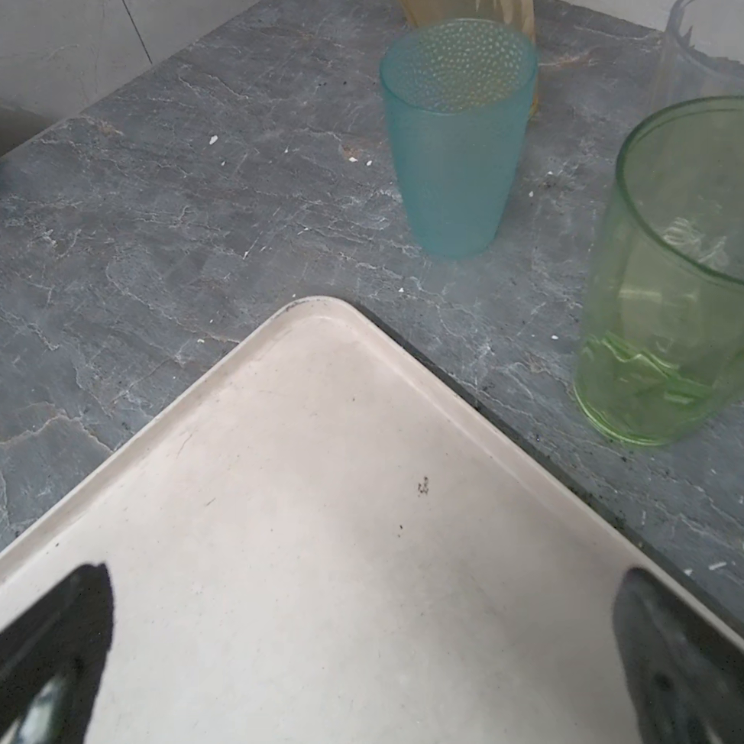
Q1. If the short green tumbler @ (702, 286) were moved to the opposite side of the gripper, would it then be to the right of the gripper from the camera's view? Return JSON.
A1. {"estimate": "no"}

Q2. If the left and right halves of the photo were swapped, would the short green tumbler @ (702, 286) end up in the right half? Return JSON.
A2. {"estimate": "no"}

